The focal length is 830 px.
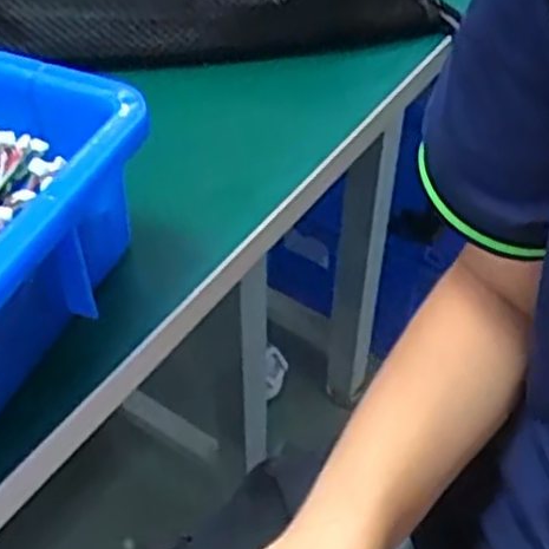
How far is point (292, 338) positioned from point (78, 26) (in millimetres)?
663

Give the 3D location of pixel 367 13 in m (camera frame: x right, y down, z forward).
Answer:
(0.055, -0.155, 0.487)

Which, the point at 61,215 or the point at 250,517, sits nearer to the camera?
the point at 61,215

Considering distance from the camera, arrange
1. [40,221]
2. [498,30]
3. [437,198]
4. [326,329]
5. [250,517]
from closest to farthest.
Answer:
[40,221] < [498,30] < [437,198] < [250,517] < [326,329]

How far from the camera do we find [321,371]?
1112mm

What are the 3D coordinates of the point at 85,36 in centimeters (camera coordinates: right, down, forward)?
(-10.5, -13.2, 45.7)

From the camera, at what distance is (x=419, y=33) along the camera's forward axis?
1.589 ft

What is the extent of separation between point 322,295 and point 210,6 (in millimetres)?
626

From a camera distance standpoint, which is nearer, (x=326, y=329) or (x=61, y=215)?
(x=61, y=215)

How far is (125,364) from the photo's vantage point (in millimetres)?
335

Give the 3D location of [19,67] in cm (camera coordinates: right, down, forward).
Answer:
(-10.6, -8.6, 34.3)

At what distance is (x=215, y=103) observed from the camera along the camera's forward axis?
17.75 inches

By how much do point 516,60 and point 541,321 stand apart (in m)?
0.11

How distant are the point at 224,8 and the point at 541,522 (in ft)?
1.04

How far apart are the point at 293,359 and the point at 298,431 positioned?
4.23 inches

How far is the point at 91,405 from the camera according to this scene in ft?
1.06

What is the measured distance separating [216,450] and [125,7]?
633 mm

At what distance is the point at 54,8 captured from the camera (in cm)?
45.6

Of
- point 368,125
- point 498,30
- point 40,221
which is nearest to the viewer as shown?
point 40,221

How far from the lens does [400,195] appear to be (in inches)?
34.46

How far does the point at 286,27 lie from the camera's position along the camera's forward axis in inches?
18.64

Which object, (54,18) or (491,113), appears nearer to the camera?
(491,113)

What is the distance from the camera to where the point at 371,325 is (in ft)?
3.64
